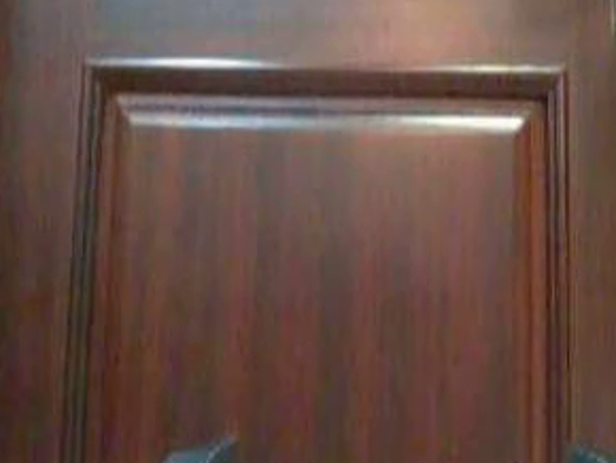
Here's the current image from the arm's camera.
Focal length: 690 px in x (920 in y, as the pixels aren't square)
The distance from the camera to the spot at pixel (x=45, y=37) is 26.1 in.
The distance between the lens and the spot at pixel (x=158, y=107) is 25.4 in.
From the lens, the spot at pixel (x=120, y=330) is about 24.6 in away.
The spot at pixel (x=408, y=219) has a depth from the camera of 24.1 in.
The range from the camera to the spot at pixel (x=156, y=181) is 25.1 in.
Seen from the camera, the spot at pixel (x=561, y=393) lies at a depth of 22.9 in.
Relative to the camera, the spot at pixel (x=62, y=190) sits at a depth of 25.3 in.
